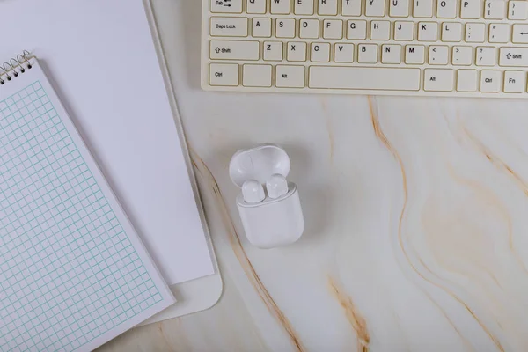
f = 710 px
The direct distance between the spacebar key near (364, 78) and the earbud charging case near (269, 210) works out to 125 mm.
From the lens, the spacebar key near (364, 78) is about 542 mm away.
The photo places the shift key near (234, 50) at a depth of 539 mm.
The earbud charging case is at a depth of 524 mm.
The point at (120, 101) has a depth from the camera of 554 mm.
